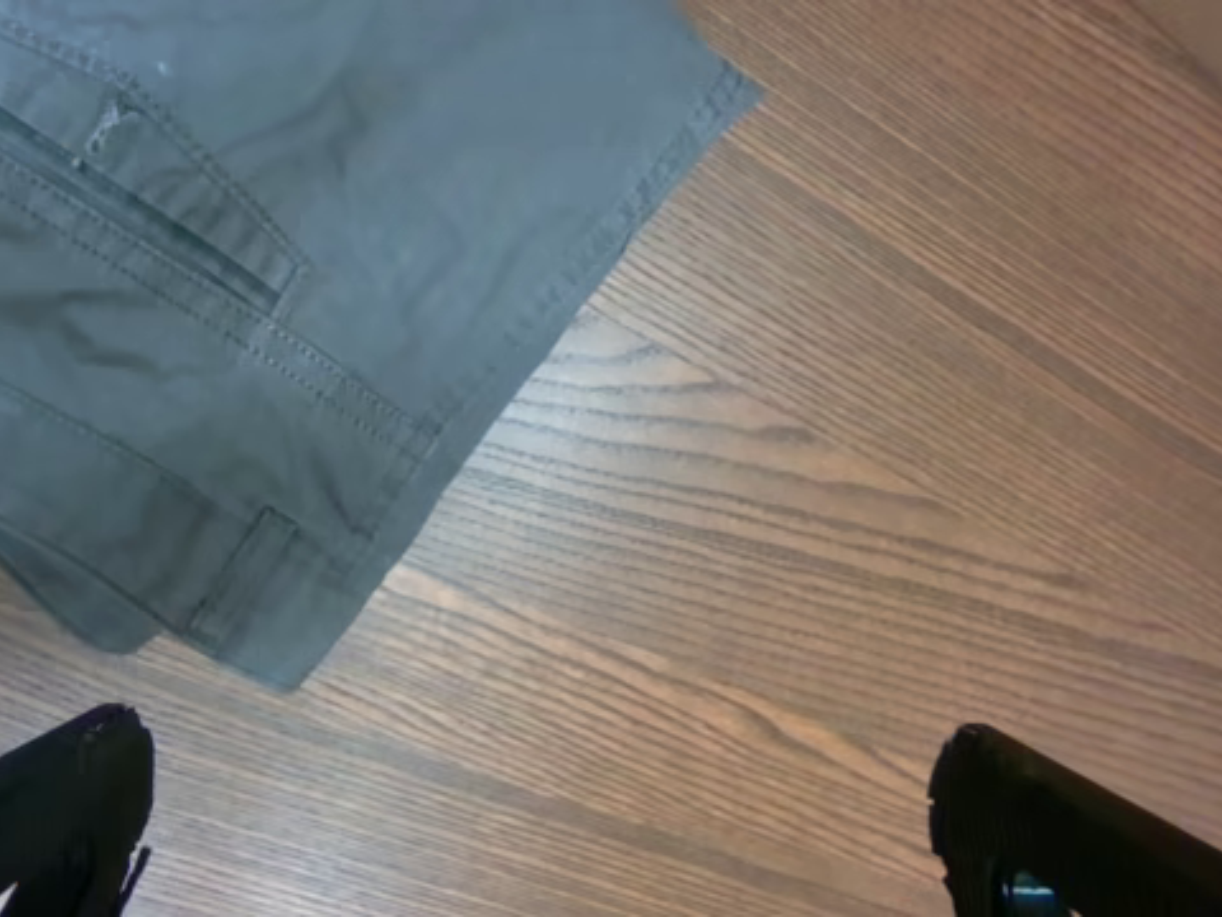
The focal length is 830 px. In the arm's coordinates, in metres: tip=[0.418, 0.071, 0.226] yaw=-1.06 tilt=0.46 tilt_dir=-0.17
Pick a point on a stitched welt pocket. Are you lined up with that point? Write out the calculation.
Stitched welt pocket: at (49, 138)
Spot straight below the gripper: (379, 514)
Error right in the picture ≈ -0.087 m
Error up in the picture ≈ 0.105 m
Picture right, in the arm's axes = (cos(yaw), sin(yaw)) = (cos(-1.06), sin(-1.06)) = (0.489, -0.872)
Picture up, in the arm's axes = (-sin(yaw), cos(yaw)) = (0.872, 0.489)
Move = error right × picture right + error up × picture up = -0.087 × (0.489, -0.872) + 0.105 × (0.872, 0.489) = (0.049, 0.127) m
New position = tip + move = (0.418, 0.071) + (0.049, 0.127) = (0.467, 0.198) m
Distance to move = √(0.049² + 0.127²) = 0.136 m
Lined up (within 0.02 m)? 0.136 ≥ 0.02, so no
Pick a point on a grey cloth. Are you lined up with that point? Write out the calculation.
Grey cloth: at (179, 250)
Spot straight below the gripper: (379, 514)
Error right in the picture ≈ -0.055 m
Error up in the picture ≈ 0.077 m
Picture right, in the arm's axes = (cos(yaw), sin(yaw)) = (cos(-1.06), sin(-1.06)) = (0.489, -0.872)
Picture up, in the arm's axes = (-sin(yaw), cos(yaw)) = (0.872, 0.489)
Move = error right × picture right + error up × picture up = -0.055 × (0.489, -0.872) + 0.077 × (0.872, 0.489) = (0.040, 0.086) m
New position = tip + move = (0.418, 0.071) + (0.040, 0.086) = (0.458, 0.157) m
Distance to move = √(0.040² + 0.086²) = 0.095 m
Lined up (within 0.02 m)? 0.095 ≥ 0.02, so no
